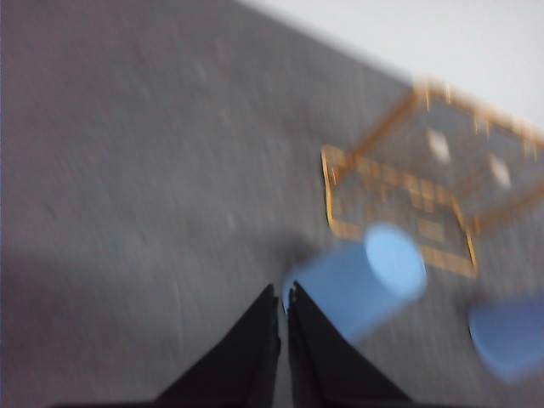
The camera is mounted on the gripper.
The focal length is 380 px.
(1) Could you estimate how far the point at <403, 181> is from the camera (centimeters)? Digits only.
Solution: 55.8
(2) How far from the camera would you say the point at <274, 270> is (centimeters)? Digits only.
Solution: 37.1
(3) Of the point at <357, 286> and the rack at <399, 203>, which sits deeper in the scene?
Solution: rack at <399, 203>
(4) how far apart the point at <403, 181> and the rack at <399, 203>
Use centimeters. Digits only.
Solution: 4.9
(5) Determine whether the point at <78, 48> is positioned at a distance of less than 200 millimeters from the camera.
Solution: No.
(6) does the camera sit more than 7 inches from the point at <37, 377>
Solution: Yes.
